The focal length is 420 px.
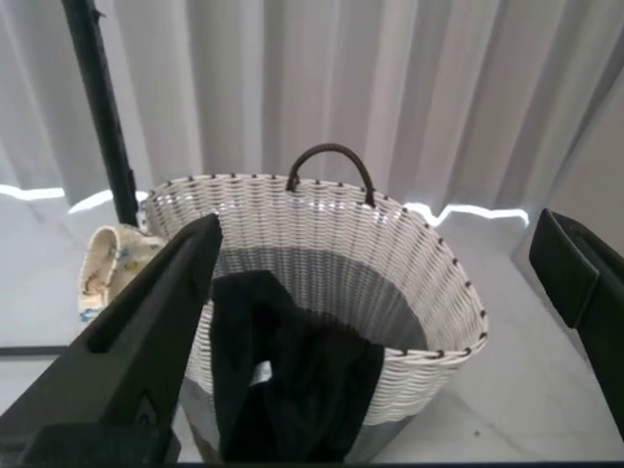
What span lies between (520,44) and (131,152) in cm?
121.2

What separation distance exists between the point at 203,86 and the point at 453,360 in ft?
3.35

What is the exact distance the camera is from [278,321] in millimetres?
406

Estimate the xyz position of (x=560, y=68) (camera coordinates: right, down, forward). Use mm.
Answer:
(762, -509, 1216)

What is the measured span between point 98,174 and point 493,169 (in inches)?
51.43

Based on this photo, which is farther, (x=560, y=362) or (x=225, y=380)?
(x=560, y=362)

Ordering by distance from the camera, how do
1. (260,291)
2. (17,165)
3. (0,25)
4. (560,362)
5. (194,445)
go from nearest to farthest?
(260,291), (194,445), (560,362), (0,25), (17,165)

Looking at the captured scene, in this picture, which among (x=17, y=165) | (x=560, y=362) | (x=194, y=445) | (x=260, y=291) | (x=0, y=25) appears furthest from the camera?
(x=17, y=165)

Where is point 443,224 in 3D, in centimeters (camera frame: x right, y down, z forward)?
(45.8, -3.5, 142.1)

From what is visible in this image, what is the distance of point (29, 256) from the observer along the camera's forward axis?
116.2 cm

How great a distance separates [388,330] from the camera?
733mm

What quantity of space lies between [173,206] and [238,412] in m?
0.39

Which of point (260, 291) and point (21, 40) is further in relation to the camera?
point (21, 40)

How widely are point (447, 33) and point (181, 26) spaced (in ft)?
2.37

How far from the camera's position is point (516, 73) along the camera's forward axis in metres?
1.22

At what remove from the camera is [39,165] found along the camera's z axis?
137.4 centimetres

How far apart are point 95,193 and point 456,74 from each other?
1190mm

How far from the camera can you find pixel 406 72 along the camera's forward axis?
1197 mm

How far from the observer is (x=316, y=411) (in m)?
0.42

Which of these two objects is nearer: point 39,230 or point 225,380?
point 225,380

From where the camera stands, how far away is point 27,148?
52.80 inches

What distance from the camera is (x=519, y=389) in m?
0.92

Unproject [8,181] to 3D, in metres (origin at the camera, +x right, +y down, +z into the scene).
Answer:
(-0.959, -0.167, 1.396)
